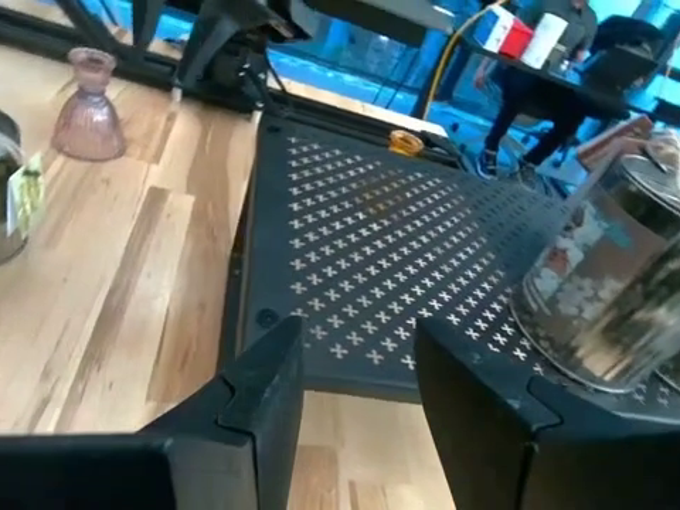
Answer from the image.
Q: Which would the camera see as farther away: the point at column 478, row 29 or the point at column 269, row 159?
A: The point at column 478, row 29
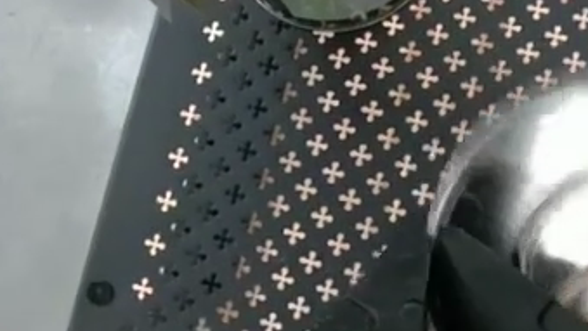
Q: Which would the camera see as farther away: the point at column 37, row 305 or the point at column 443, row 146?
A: The point at column 37, row 305
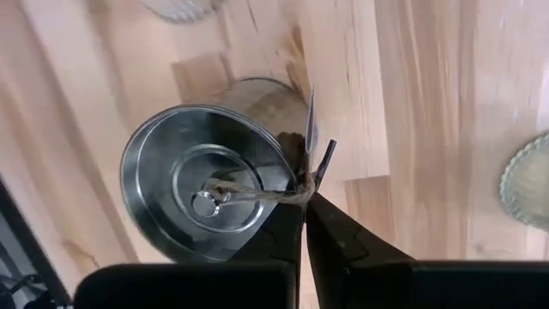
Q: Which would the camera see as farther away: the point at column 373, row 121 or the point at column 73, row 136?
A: The point at column 73, row 136
